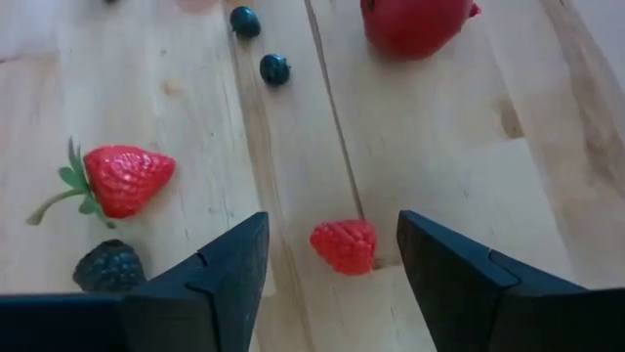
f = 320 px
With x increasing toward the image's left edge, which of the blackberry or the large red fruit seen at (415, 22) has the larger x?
the blackberry

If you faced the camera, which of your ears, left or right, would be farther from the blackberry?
left

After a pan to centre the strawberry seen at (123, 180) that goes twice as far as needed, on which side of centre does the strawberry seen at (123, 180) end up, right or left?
right

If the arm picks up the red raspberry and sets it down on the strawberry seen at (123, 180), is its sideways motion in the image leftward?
yes

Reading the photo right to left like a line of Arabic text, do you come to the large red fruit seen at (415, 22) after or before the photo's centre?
before

